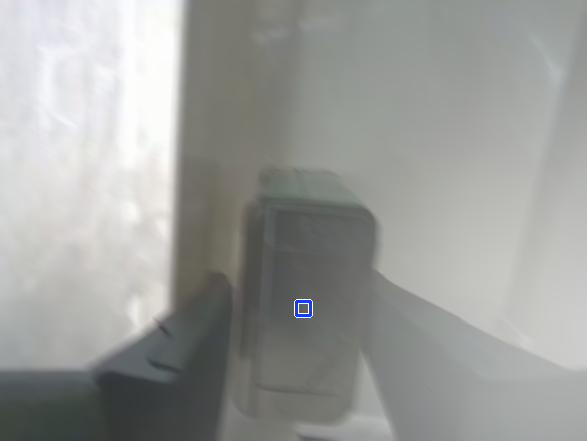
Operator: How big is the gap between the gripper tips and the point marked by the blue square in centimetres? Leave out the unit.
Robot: 2.0
